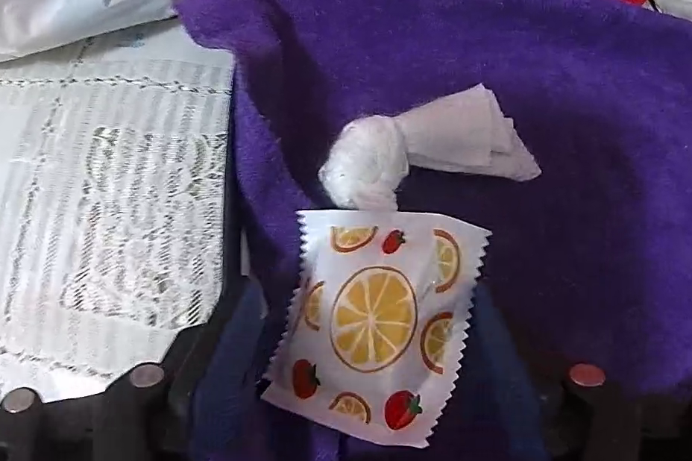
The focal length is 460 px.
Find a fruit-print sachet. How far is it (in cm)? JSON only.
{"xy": [367, 359], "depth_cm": 11.4}
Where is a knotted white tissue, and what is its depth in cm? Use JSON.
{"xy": [462, 130], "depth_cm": 17.7}
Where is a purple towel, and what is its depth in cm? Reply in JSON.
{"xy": [611, 255], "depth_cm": 17.5}
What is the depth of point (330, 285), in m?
0.119
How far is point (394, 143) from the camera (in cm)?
16.0
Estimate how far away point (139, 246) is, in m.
0.151
